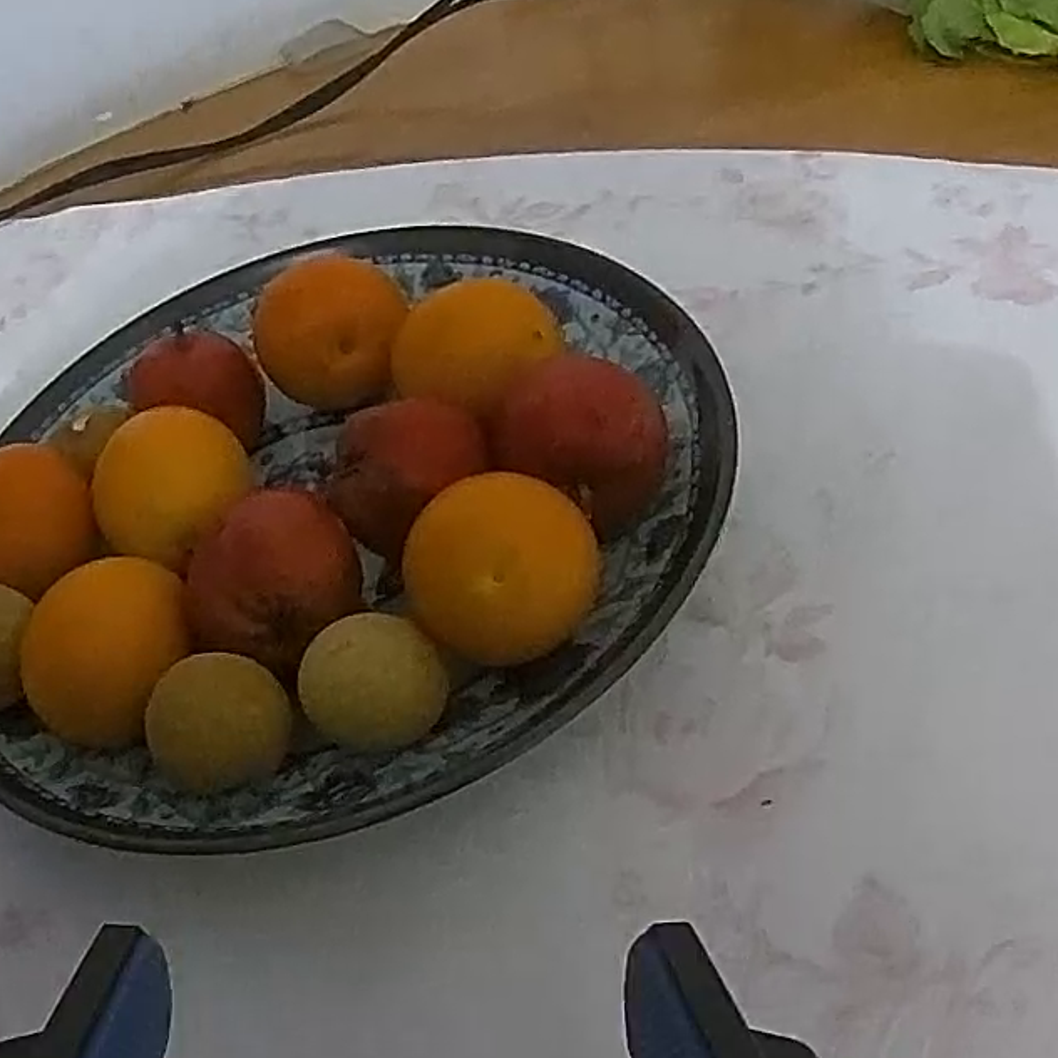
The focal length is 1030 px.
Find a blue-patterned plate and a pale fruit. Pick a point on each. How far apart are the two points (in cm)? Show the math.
Blue-patterned plate: pixel (107, 799), depth ≈ 17.4 cm
Pale fruit: pixel (367, 678), depth ≈ 16.0 cm
Offset in the image plane ≈ 5.0 cm
Depth offset = 17.4 − 16.0 = 1.4 cm
Total distance = √(offset in the image plane² + depth offset²) = √(5.0² + 1.4²) = 5.2 cm
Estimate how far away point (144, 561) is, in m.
0.183
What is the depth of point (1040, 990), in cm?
12.4
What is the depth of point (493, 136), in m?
0.331
